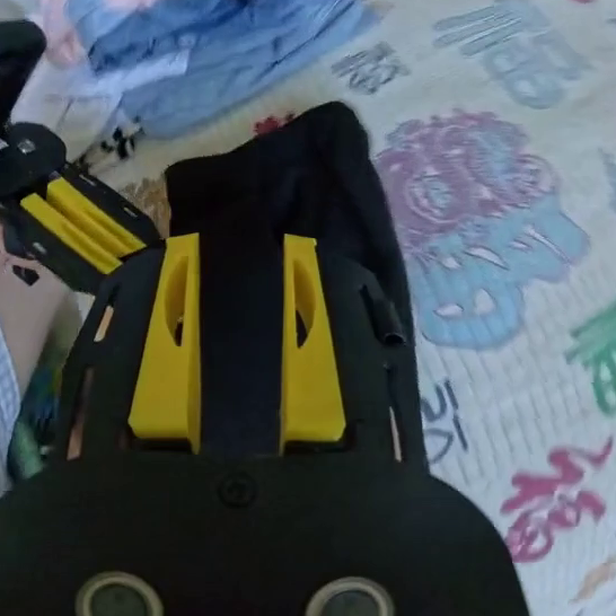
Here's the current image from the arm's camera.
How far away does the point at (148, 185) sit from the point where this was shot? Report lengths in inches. 9.6
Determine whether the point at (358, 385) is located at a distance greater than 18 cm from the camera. No
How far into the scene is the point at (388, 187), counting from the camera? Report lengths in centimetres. 20.5
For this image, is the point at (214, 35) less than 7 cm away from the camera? No
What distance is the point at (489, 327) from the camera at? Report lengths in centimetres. 18.7
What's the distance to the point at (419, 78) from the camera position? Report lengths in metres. 0.202
